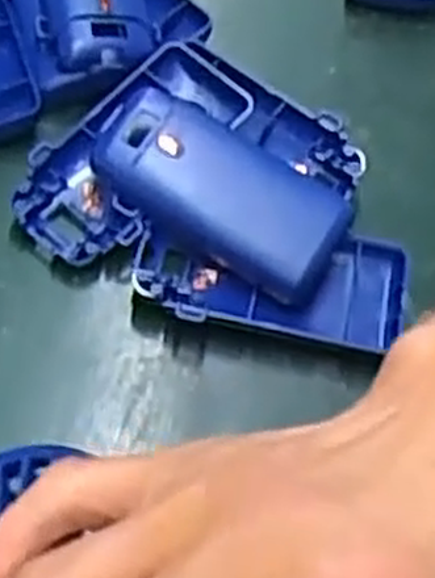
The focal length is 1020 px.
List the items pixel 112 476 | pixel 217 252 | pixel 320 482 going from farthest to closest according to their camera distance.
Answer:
pixel 217 252 → pixel 112 476 → pixel 320 482

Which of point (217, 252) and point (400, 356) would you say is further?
point (217, 252)

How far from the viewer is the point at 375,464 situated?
221 mm

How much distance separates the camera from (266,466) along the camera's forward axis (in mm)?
221

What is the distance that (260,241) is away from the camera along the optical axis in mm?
361

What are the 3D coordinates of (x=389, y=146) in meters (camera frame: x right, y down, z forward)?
(0.070, -0.058, 0.414)

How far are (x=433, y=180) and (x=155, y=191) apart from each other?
0.11 meters

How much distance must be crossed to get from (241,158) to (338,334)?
0.07 metres

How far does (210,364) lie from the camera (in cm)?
36.8

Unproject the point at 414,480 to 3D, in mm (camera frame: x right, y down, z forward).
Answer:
(40, 38, 217)

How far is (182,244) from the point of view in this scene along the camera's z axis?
1.219 ft

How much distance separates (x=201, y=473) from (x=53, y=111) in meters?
0.22

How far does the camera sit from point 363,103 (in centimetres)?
42.9

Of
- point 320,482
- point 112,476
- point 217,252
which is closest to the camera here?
point 320,482

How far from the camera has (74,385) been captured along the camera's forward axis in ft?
1.15

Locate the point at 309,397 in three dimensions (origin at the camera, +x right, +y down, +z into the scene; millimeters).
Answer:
(31, 36, 358)

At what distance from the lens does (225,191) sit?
1.192 feet

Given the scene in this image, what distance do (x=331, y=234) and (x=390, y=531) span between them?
0.17 meters

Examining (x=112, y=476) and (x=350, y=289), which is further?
(x=350, y=289)

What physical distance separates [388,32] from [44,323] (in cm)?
21.2

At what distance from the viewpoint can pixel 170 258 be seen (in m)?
0.38

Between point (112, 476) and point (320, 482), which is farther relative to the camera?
point (112, 476)
